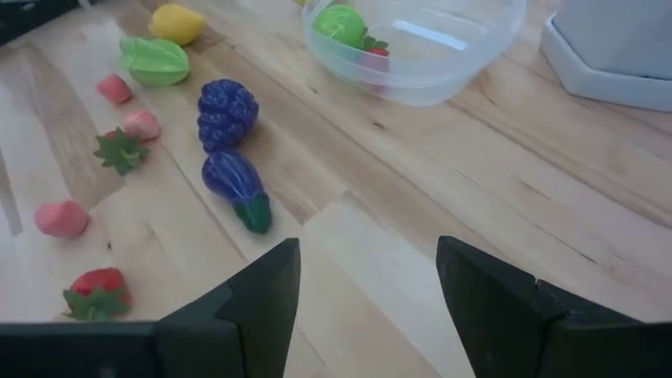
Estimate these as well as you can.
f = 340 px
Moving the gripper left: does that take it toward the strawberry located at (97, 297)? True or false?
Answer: true
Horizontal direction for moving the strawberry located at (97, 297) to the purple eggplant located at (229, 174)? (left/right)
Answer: right
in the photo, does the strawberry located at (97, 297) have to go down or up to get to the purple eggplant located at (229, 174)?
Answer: up
